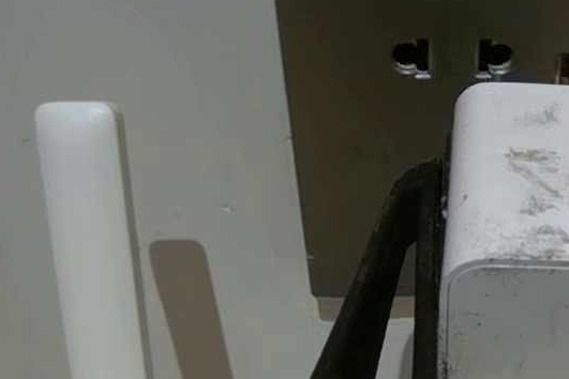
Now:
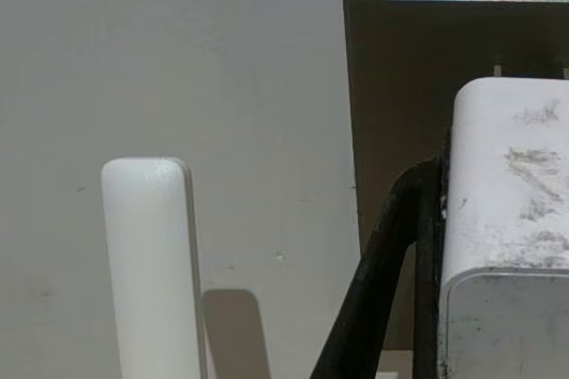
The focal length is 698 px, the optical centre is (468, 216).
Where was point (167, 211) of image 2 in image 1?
[99, 153]
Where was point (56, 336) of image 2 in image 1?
[7, 289]
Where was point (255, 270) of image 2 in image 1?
[200, 220]
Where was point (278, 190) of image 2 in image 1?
[218, 141]
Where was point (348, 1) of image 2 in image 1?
out of view
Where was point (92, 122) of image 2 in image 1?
[32, 74]
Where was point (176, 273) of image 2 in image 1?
[110, 213]
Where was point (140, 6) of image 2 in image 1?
out of view
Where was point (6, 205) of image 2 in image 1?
out of view
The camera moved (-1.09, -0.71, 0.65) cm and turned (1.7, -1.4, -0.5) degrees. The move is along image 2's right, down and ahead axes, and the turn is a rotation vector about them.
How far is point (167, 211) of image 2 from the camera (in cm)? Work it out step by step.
In image 1: (99, 153)
Lens distortion: small
With the camera's turn undone = (99, 153) rotated by (-1.7, 1.4, 0.5) degrees = (122, 171)
Parallax in x = 122 - 167 = -45 px
Pixels from centre = 122 - 468 = -346 px
Depth = (focal length · move right - pixels from centre · move ahead) / parallax = (698 · (-1.09) - (-346) · 0.65) / (-45) = (-760.82 - (-224.9)) / (-45) = -535.92 / (-45) = 11.9 cm
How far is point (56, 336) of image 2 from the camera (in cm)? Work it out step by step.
In image 1: (7, 289)
Lens distortion: small
With the camera's turn undone = (7, 289) rotated by (-1.7, 1.4, 0.5) degrees = (29, 305)
Parallax in y = 305 - 336 = -31 px
Pixels from centre = 305 - 216 = 89 px
Depth = (focal length · move down - pixels from centre · move ahead) / parallax = (698 · (-0.71) - 89 · 0.65) / (-31) = (-495.58 - 57.85) / (-31) = -553.43 / (-31) = 17.9 cm
